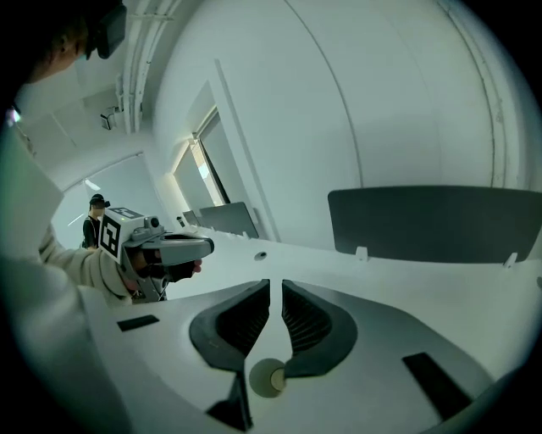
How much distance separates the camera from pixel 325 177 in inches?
18.00

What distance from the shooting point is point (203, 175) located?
1.27 meters

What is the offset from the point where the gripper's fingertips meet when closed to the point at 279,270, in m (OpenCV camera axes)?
(0.031, 0.150, 0.374)

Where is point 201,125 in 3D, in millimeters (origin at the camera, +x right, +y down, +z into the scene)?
(-662, -857, 940)

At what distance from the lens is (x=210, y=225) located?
3.815ft

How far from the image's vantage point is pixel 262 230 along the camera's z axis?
78.9 centimetres

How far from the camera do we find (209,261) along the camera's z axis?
0.70 metres

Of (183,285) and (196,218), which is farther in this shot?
(196,218)

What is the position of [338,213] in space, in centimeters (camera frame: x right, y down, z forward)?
(19.9, -1.7, 36.7)

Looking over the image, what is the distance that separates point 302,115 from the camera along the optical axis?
1.266 ft

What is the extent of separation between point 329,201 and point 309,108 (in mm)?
336

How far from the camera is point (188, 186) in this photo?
1667mm

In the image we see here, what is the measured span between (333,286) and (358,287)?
75 mm

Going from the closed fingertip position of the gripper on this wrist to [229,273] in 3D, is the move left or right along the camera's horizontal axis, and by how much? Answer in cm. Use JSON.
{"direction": "left", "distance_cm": 19.8}

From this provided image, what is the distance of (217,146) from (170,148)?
2.334ft

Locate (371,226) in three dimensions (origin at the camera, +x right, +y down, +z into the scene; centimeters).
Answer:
(28.6, 2.3, 32.0)

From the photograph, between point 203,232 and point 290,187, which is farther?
point 203,232

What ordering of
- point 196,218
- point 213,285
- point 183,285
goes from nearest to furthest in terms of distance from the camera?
point 213,285, point 183,285, point 196,218

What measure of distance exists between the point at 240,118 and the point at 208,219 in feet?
2.87

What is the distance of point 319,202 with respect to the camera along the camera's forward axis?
52.2 centimetres

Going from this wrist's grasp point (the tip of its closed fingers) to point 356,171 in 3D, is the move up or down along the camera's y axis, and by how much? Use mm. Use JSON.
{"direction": "up", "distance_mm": 216}

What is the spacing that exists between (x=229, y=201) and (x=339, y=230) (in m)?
1.17

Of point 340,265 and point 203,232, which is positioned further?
point 203,232

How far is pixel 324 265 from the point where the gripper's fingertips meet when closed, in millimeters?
390

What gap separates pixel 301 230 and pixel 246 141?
536 mm

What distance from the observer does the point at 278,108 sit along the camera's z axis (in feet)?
1.37

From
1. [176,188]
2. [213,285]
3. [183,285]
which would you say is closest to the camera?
[213,285]
